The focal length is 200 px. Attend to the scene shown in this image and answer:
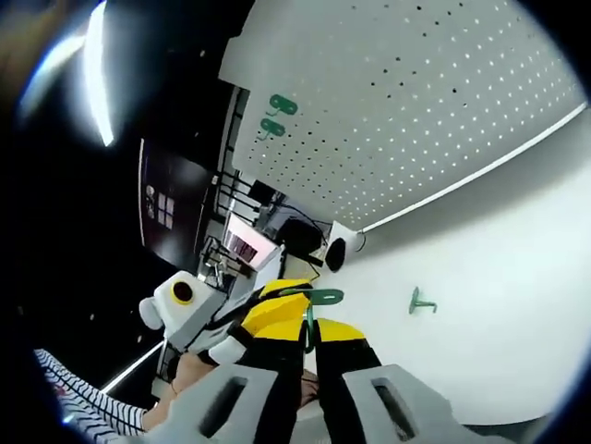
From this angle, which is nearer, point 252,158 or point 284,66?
point 284,66

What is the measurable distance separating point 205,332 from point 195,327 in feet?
0.037

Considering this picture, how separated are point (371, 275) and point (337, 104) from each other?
0.338 m

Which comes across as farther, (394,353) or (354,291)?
(354,291)

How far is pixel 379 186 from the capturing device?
13.68 inches

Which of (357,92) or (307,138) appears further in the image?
(307,138)

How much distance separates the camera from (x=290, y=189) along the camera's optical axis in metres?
0.439

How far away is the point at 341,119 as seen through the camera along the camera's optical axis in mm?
252

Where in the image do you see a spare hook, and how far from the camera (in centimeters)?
(416, 302), 25.5 centimeters

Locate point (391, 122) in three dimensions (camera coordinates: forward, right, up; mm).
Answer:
(228, 118, 147)

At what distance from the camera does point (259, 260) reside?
2.847ft

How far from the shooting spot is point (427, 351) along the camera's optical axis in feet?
0.651

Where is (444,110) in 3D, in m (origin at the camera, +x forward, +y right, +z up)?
(0.176, 0.182, 0.154)

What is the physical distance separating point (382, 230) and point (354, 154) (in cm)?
21.1

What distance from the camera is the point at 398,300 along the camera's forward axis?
301 mm

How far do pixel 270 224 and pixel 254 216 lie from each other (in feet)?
8.261

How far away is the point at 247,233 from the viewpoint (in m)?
0.741

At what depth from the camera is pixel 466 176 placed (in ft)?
0.799

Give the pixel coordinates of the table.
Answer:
(517, 305)
